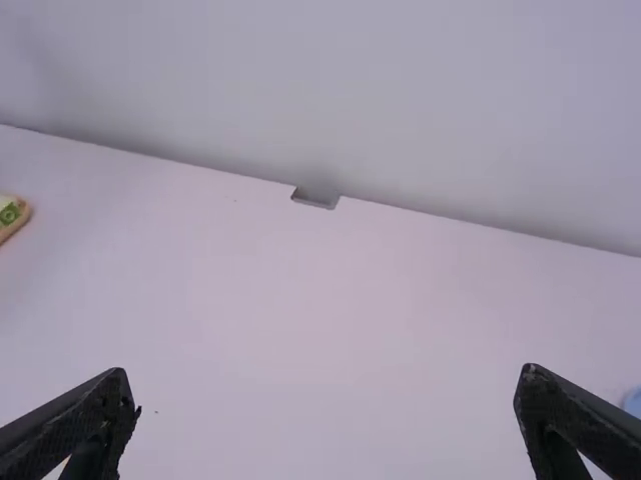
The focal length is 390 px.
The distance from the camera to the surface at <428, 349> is 396 mm.
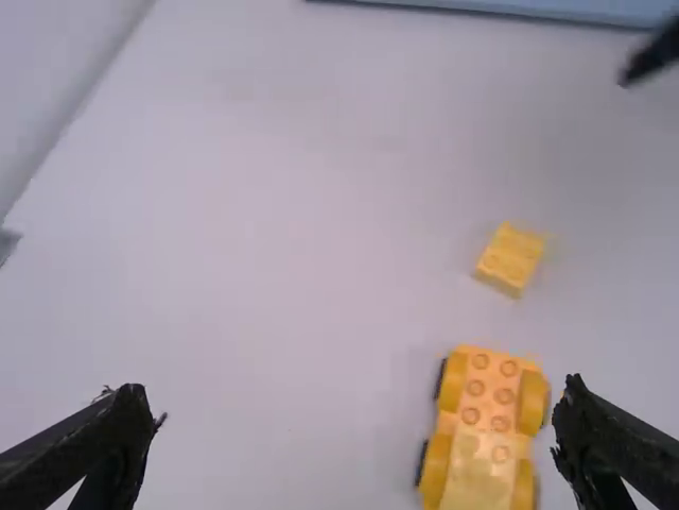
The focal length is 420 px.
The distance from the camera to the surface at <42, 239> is 366 mm.
